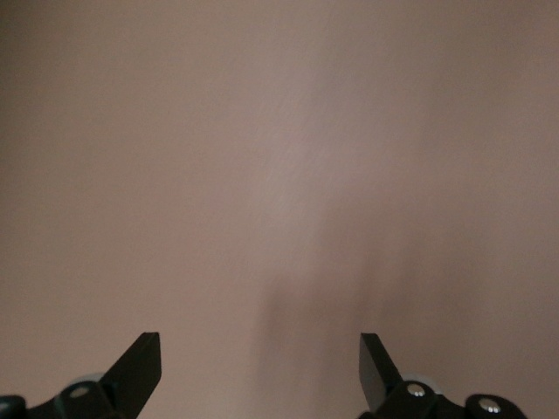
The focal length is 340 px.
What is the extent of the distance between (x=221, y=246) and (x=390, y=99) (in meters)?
0.194

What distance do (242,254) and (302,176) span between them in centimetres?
8.6

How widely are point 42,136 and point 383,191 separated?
1.081 feet

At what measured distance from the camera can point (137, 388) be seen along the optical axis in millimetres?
127

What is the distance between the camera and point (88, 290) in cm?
31.8

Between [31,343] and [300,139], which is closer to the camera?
[300,139]

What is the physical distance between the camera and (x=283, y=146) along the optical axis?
29.7 cm

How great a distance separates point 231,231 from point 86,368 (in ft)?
0.626

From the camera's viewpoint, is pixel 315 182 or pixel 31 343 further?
pixel 31 343

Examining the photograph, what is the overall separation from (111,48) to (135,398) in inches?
12.70

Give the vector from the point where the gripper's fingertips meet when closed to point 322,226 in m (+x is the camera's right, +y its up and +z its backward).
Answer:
(0.045, 0.051, -0.126)

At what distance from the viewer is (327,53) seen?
0.969ft

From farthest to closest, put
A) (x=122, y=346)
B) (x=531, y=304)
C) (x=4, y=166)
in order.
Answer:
(x=4, y=166)
(x=122, y=346)
(x=531, y=304)

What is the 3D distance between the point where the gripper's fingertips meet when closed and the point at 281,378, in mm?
149

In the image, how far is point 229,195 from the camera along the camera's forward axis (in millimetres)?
302

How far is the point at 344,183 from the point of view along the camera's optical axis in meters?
0.289

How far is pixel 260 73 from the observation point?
11.92 inches

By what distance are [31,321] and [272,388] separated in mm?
241

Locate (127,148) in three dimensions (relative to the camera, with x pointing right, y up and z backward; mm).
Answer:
(-146, 61, -318)

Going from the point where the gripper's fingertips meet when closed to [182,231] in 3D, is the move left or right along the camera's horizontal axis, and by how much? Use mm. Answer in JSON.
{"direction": "left", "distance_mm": 80}

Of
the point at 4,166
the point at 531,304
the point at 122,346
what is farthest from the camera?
the point at 4,166

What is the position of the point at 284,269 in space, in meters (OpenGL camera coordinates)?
(0.002, -0.048, -0.293)

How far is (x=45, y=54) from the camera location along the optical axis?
0.334m

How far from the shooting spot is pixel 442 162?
0.914ft

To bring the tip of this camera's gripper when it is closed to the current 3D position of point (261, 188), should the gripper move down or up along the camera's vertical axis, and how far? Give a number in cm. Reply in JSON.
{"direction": "up", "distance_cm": 8.4}

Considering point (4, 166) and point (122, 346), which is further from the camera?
point (4, 166)

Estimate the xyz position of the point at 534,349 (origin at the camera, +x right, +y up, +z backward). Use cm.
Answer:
(19.8, -10.7, -26.4)
